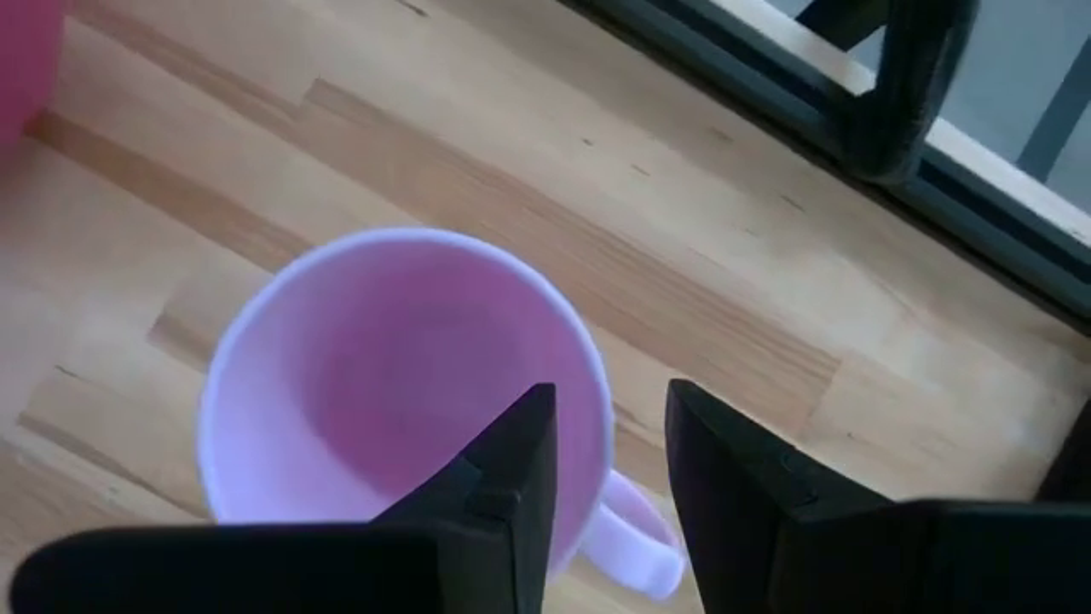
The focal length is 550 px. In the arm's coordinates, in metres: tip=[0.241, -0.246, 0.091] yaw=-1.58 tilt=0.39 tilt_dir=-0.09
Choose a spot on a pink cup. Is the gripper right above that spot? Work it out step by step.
Pink cup: pixel (312, 406)
Going straight down, the gripper lands at: (604, 398)
Offset right in the picture ≈ -0.075 m
Offset up in the picture ≈ -0.007 m
Picture right, in the arm's axes = (cos(yaw), sin(yaw)) = (cos(-1.58), sin(-1.58)) = (-0.009, -1.000)
Picture up, in the arm's axes = (-sin(yaw), cos(yaw)) = (1.000, -0.009)
Move = offset right · picture right + offset up · picture up = -0.075 · (-0.009, -1.000) + (-0.007) · (1.000, -0.009) = (-0.006, 0.075) m
Goal = tip + move = (0.241, -0.246) + (-0.006, 0.075) = (0.235, -0.171) m
Distance to move = √((-0.006)² + 0.075²) = 0.075 m
Lined up (within 0.02 m)? 0.075 ≥ 0.02, so no
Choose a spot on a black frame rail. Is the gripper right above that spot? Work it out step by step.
Black frame rail: pixel (858, 133)
Going straight down, the gripper lands at: (604, 398)
Offset right in the picture ≈ 0.098 m
Offset up in the picture ≈ 0.084 m
Picture right, in the arm's axes = (cos(yaw), sin(yaw)) = (cos(-1.58), sin(-1.58)) = (-0.009, -1.000)
Picture up, in the arm's axes = (-sin(yaw), cos(yaw)) = (1.000, -0.009)
Move = offset right · picture right + offset up · picture up = 0.098 · (-0.009, -1.000) + 0.084 · (1.000, -0.009) = (0.083, -0.099) m
Goal = tip + move = (0.241, -0.246) + (0.083, -0.099) = (0.324, -0.345) m
Distance to move = √(0.083² + (-0.099)²) = 0.129 m
Lined up (within 0.02 m)? 0.129 ≥ 0.02, so no
